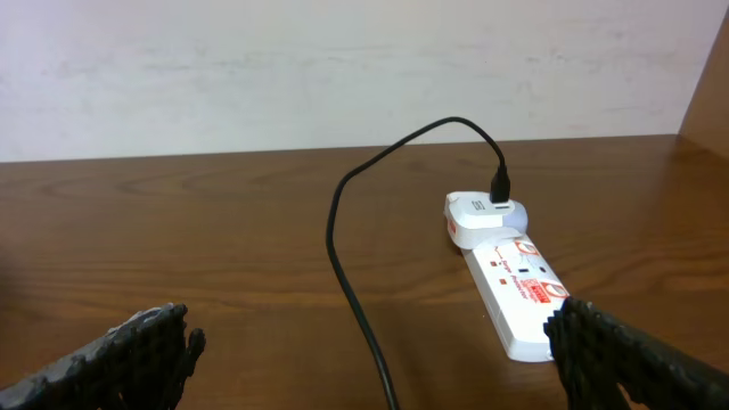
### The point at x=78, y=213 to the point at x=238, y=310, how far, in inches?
Approx. 12.8in

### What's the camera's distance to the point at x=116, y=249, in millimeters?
Approx. 416mm

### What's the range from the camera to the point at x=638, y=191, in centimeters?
Approx. 47.0cm

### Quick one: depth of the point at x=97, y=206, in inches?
Approx. 19.8in

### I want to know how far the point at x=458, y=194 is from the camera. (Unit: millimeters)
Approx. 391mm

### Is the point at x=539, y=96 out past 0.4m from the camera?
Yes

